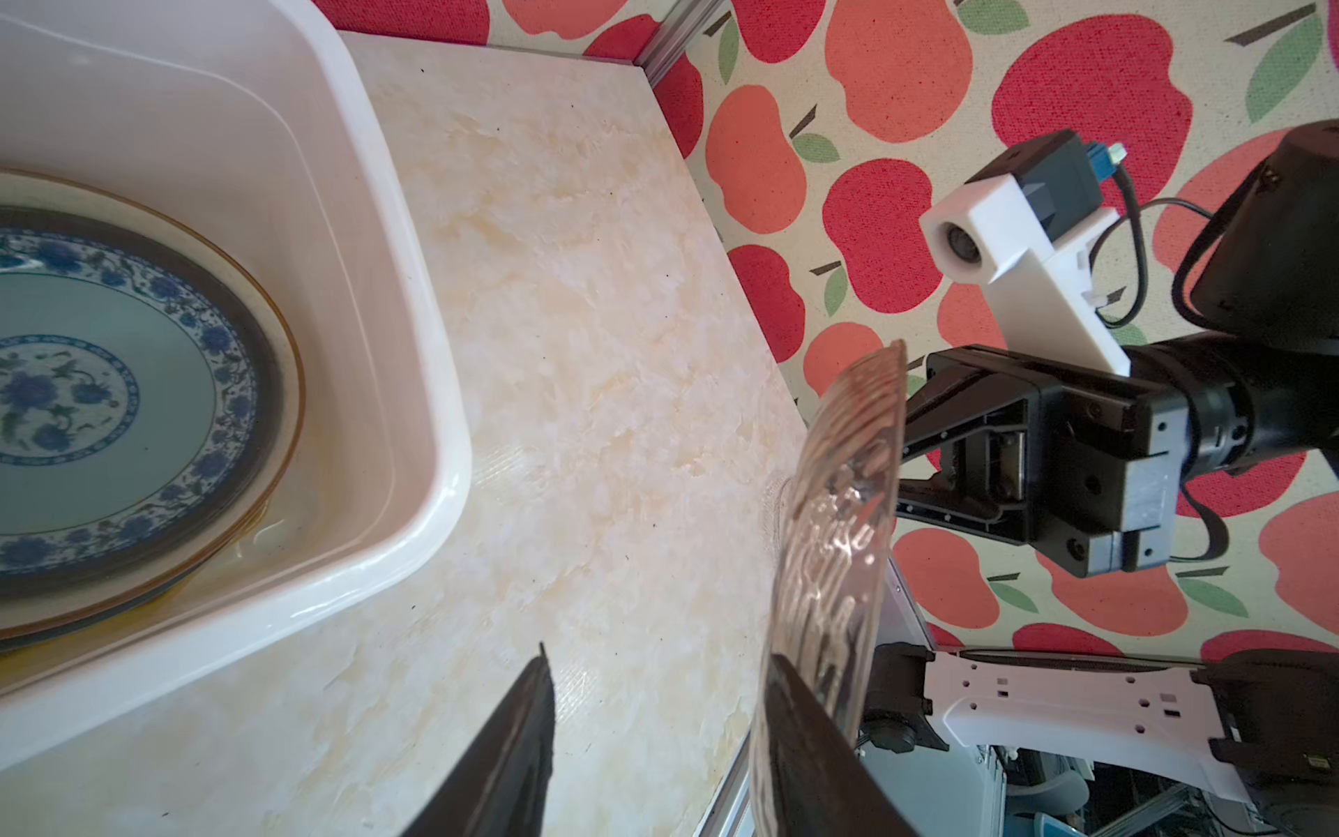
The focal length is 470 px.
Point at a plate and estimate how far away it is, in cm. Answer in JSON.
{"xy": [150, 367], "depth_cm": 22.3}
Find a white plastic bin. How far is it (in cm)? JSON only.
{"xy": [197, 106], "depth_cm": 20.6}
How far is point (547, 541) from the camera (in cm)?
39.0
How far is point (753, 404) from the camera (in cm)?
63.5
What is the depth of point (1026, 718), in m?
0.396
